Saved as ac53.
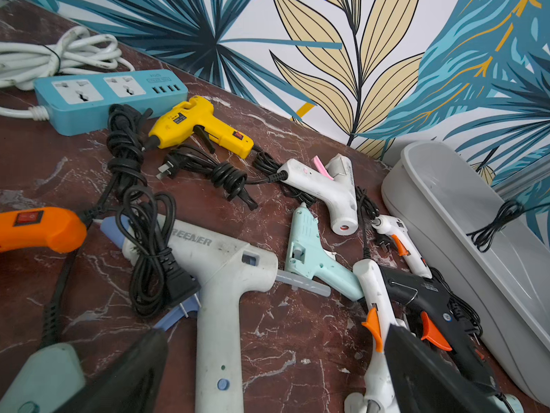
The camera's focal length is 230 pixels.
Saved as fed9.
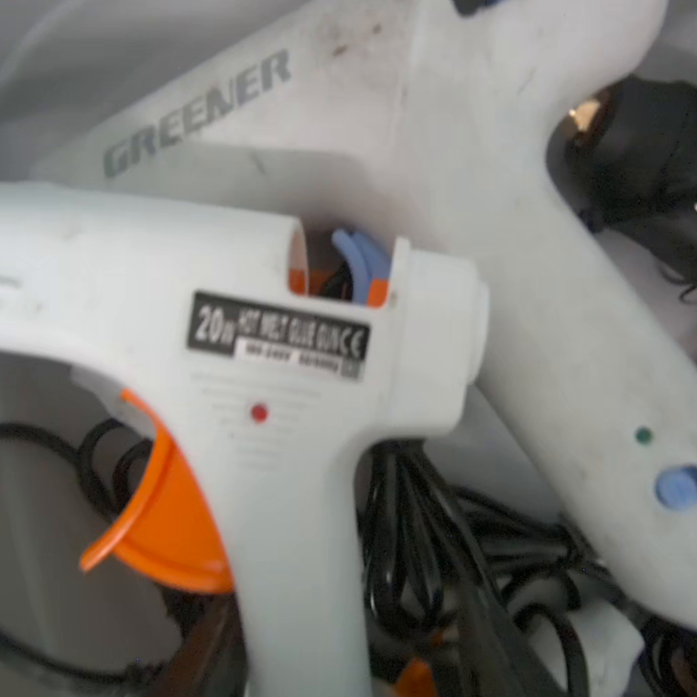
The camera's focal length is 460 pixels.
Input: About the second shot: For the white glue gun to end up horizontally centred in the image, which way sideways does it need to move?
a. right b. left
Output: a
